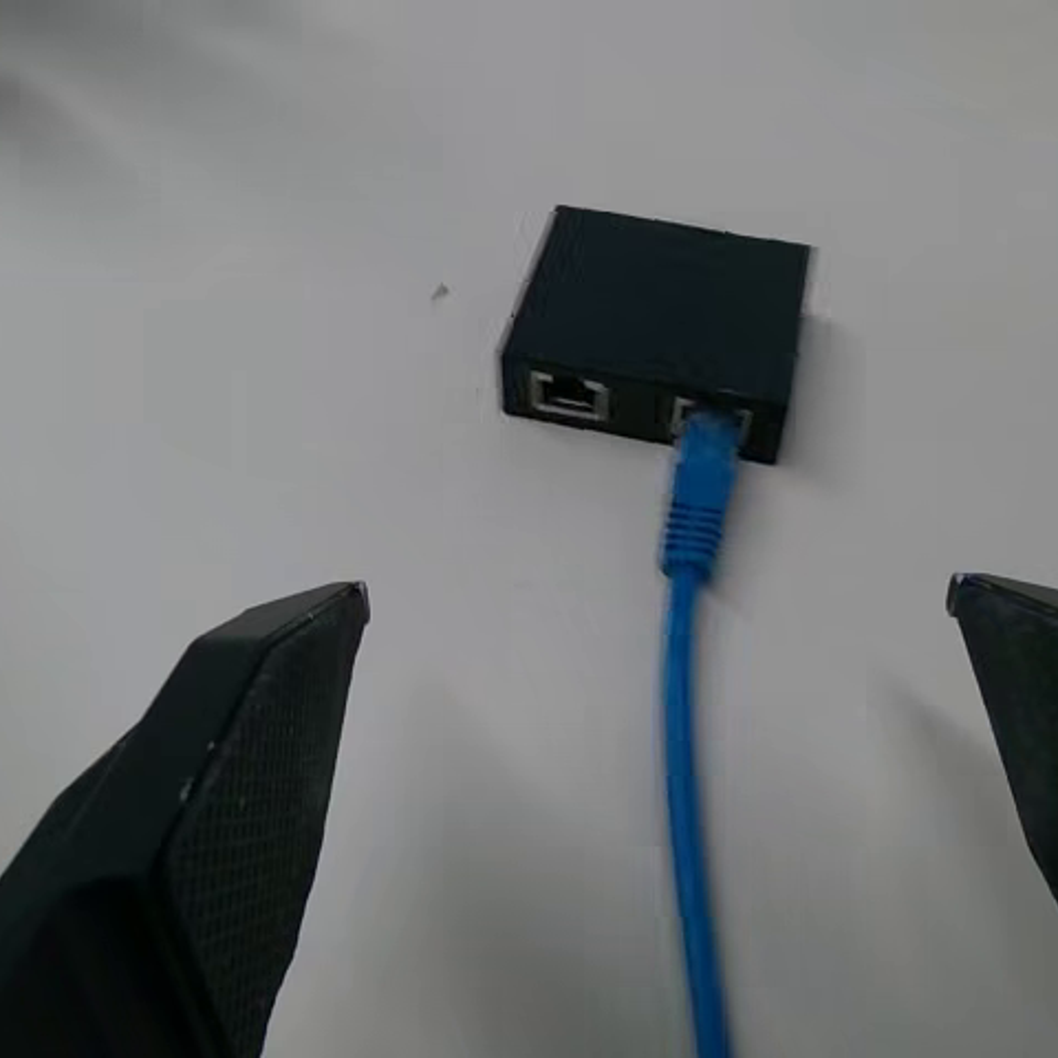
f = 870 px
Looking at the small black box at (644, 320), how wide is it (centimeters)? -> 5.2
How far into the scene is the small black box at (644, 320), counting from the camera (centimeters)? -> 16.3
